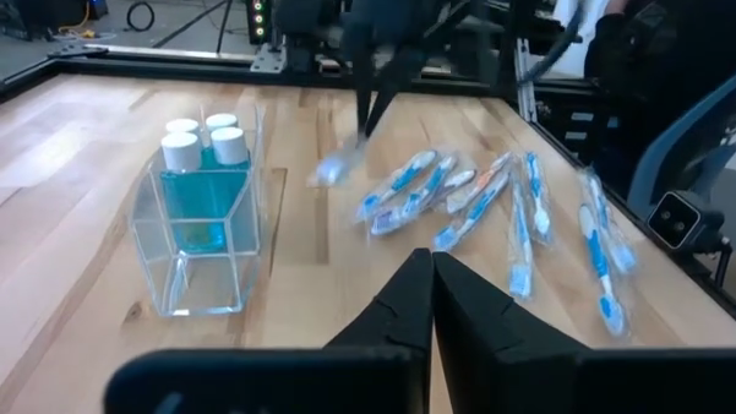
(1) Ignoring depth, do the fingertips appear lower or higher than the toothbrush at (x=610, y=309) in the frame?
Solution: higher
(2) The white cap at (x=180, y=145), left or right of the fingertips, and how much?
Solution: 5 in left
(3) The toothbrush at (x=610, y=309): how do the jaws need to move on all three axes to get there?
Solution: 5 in right, then 4 in down, then 5 in forward
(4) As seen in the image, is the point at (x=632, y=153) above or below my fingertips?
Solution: above
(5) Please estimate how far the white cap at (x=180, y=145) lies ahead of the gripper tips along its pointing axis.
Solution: 5 in
